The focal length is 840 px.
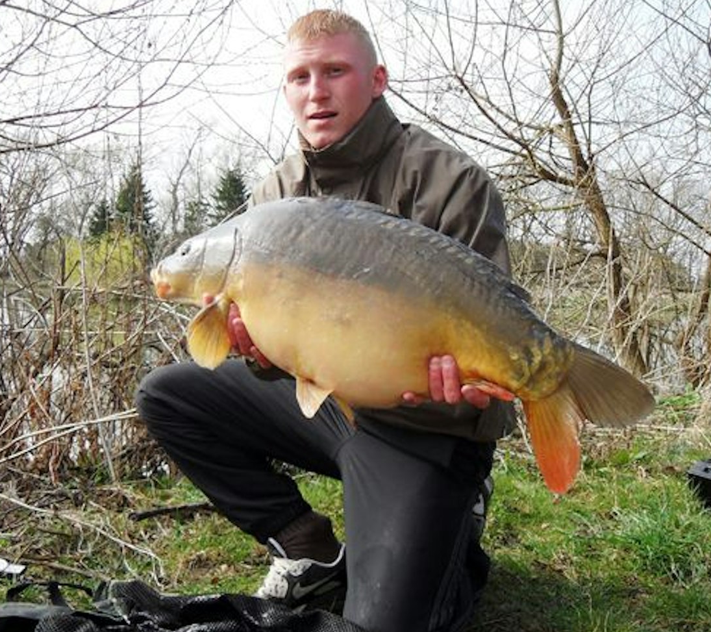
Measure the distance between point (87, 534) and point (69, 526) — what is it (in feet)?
0.27

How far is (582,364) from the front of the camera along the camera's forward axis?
1.47 meters

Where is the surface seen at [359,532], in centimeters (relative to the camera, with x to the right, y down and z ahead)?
(1, 46, 180)

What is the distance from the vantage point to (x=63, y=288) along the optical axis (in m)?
3.13

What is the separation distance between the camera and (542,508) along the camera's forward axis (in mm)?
2622

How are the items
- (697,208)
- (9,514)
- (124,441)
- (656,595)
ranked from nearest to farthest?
(656,595) < (9,514) < (124,441) < (697,208)

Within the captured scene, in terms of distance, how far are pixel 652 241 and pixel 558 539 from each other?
4593 mm

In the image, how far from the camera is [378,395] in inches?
64.1

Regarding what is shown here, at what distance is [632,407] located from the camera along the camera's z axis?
4.76 feet

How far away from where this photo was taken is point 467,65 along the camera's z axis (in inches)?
232

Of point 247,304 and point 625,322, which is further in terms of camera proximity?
point 625,322

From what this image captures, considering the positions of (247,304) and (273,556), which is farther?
(273,556)

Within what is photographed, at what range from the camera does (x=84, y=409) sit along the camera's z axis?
307 cm

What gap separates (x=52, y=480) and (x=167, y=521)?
528 mm

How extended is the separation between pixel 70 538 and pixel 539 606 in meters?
1.29

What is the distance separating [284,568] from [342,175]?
95cm

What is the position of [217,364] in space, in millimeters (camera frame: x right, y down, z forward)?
(-285, 101, 1739)

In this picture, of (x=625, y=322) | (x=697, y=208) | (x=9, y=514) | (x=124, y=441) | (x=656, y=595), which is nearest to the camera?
(x=656, y=595)

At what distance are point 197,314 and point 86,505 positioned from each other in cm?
123

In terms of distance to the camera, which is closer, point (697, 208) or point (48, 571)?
point (48, 571)

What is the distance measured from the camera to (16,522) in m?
2.45

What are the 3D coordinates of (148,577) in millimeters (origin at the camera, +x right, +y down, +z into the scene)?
(-534, 673, 2146)

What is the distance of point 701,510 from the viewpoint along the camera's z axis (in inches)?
102
